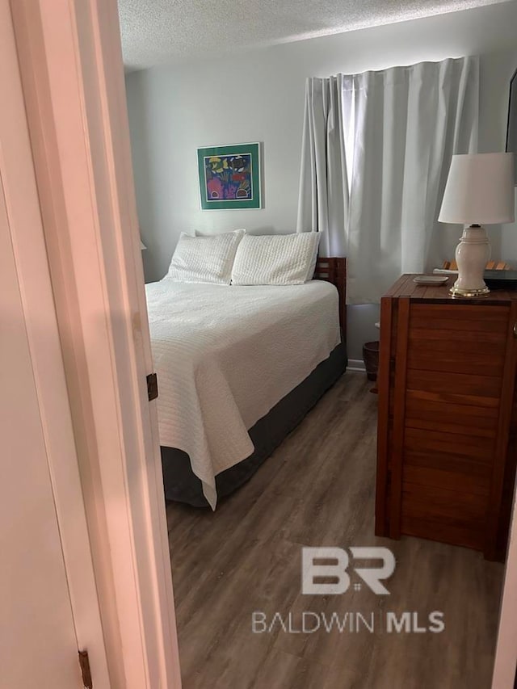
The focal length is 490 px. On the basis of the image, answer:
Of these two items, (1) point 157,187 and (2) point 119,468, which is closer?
(2) point 119,468

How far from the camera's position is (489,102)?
3.09 meters

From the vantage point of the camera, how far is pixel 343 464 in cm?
254

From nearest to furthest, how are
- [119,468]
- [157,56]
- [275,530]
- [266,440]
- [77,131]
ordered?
[77,131] → [119,468] → [275,530] → [266,440] → [157,56]

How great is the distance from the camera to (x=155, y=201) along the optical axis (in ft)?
14.4

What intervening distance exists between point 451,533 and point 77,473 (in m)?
1.50

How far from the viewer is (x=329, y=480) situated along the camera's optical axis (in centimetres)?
241

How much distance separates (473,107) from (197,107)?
209 cm

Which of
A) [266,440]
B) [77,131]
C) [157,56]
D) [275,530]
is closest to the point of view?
[77,131]

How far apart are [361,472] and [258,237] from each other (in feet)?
6.51

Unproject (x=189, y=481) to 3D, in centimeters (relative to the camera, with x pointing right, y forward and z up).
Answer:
(-30, 216, -60)

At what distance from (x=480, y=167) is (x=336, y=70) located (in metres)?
2.26

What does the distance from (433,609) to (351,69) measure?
3325mm

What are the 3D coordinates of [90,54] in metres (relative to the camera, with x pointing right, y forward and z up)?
(-0.28, 0.82, 0.48)

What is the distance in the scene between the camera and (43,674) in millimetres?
1021

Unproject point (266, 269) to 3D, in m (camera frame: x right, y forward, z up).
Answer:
(0.06, 3.55, 0.54)

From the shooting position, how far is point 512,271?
208 centimetres

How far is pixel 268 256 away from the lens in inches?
141

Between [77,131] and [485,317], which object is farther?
[485,317]

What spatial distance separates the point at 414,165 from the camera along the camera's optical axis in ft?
10.8

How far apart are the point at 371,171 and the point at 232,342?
195 centimetres

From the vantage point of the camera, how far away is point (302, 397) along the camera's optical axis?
306 centimetres

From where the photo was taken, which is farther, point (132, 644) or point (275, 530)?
point (275, 530)
